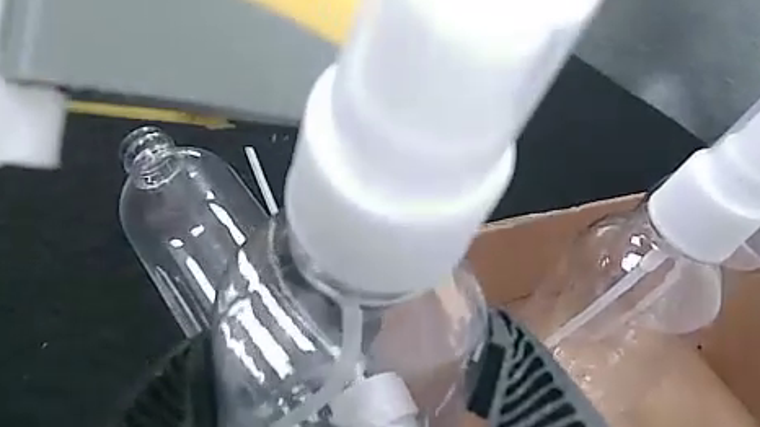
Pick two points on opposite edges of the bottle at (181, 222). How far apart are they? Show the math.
Real size ≈ 3.9 cm
Endpoints: (136, 250), (243, 186)
Size in the image = √((243 - 136)² + (250 - 186)²) = 125 px
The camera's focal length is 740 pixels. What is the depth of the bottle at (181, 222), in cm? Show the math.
Depth = focal length · real size / size in the image = 740 · 3.9 / 125 = 23.1 cm
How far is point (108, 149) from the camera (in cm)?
28.1
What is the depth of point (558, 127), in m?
0.394
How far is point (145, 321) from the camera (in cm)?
23.4
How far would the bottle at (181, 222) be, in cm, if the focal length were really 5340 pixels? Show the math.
Depth = focal length · real size / size in the image = 5340 · 3.9 / 125 = 166.6 cm
